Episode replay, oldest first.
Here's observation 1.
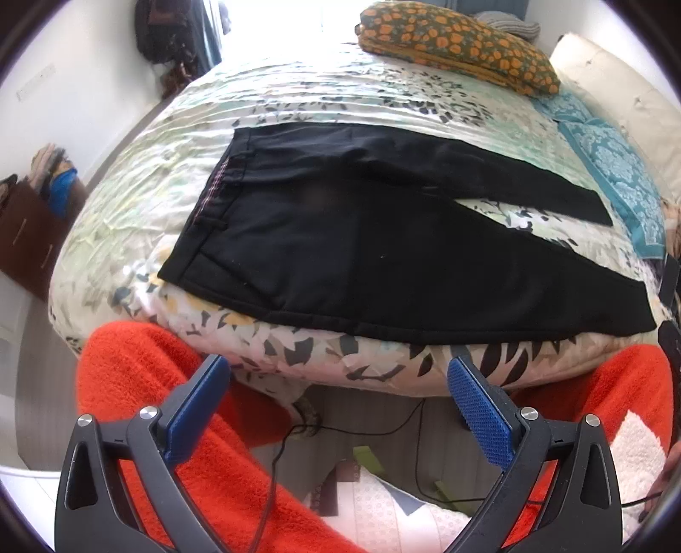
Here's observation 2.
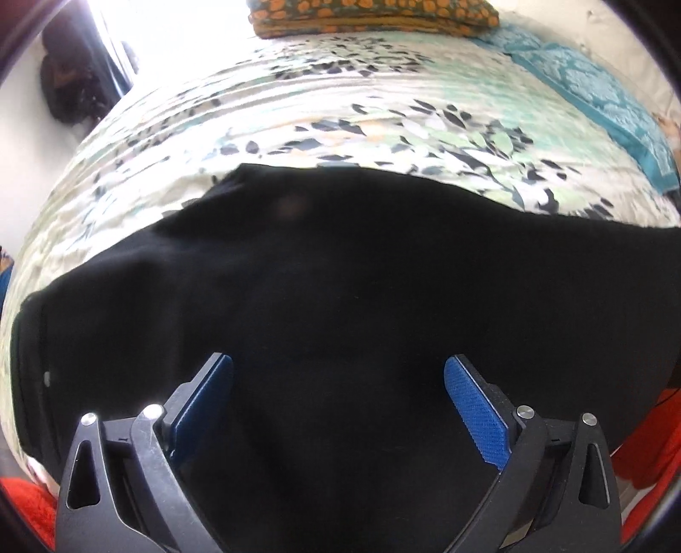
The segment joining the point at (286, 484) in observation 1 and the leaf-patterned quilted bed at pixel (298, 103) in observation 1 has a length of 0.967 meters.
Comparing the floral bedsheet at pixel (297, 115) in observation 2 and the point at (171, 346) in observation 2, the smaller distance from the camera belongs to the point at (171, 346) in observation 2.
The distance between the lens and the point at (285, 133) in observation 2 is 0.238 meters.
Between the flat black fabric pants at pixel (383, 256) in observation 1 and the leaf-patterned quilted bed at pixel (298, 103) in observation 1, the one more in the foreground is the flat black fabric pants.
